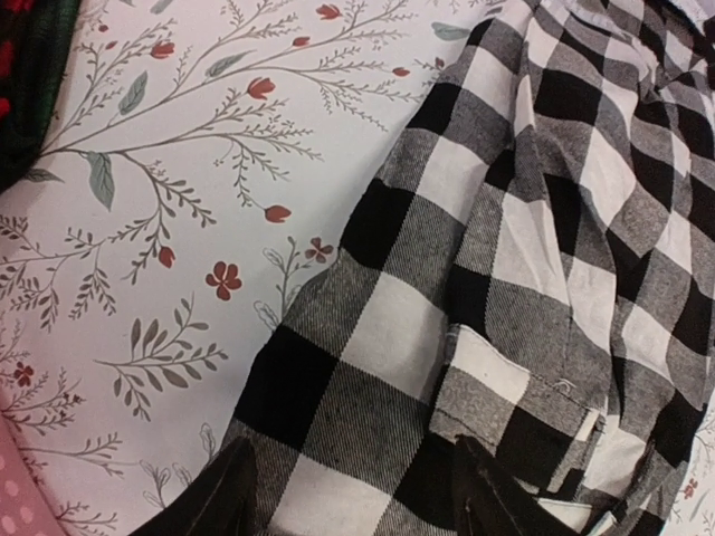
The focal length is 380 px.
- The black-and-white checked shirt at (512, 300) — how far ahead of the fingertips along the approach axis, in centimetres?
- Close to 6.1 centimetres.
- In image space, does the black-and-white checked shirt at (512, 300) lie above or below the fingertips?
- In the photo, the black-and-white checked shirt at (512, 300) is above the fingertips.
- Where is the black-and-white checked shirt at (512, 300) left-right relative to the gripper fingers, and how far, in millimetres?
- It's 63 millimetres right.
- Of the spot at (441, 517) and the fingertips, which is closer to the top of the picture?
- The fingertips are nearer the top of the picture than the spot at (441, 517).
